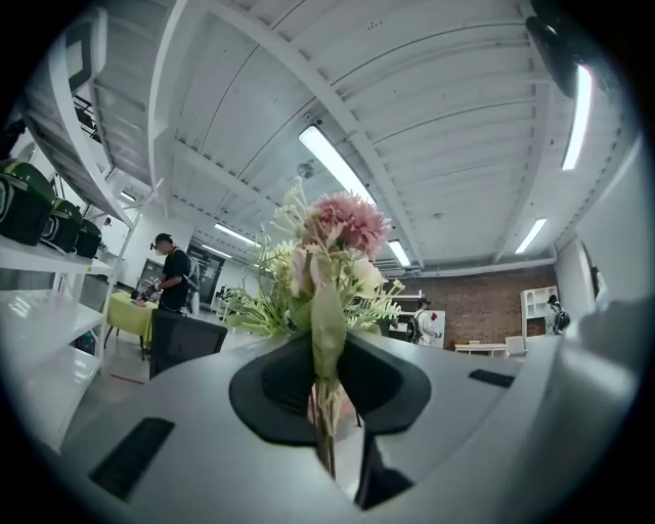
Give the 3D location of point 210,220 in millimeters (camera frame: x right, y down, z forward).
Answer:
(-3088, -963, 3553)

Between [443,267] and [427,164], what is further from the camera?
[443,267]

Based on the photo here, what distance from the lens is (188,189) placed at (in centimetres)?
245.1

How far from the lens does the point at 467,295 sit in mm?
3140

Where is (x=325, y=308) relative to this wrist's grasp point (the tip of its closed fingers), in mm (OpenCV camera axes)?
(-7, -21, -18)

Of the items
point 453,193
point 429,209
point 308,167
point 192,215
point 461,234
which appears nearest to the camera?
point 308,167

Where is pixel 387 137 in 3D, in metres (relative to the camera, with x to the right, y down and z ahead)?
(0.641, -1.223, 1.296)

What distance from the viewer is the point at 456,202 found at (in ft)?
5.939

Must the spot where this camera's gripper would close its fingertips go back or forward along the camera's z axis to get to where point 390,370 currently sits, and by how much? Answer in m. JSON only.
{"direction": "back", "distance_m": 0.051}

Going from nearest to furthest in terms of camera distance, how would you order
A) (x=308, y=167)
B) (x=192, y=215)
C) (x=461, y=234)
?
1. (x=308, y=167)
2. (x=461, y=234)
3. (x=192, y=215)

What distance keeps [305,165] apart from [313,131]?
1.260 ft

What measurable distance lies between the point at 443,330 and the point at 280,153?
455.5 cm

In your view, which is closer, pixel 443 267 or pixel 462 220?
pixel 462 220

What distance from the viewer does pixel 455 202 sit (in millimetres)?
1822

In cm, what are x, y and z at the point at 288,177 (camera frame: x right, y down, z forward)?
(-53.4, -114.1, 206.6)

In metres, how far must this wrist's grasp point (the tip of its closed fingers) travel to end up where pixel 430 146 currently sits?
1.995

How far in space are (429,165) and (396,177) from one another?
0.430 m

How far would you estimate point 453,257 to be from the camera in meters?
3.364

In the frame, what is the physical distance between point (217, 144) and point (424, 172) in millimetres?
2698

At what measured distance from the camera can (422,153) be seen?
4.395 ft

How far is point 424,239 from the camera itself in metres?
2.948

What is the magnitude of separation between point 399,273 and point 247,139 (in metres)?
4.690

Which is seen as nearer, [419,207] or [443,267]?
[419,207]

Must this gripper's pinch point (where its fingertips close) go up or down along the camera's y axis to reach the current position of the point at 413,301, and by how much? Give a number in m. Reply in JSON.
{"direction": "down", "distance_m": 1.185}

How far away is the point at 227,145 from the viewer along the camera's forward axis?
5.199 ft

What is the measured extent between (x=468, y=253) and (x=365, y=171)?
11.231 feet

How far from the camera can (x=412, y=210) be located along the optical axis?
2232mm
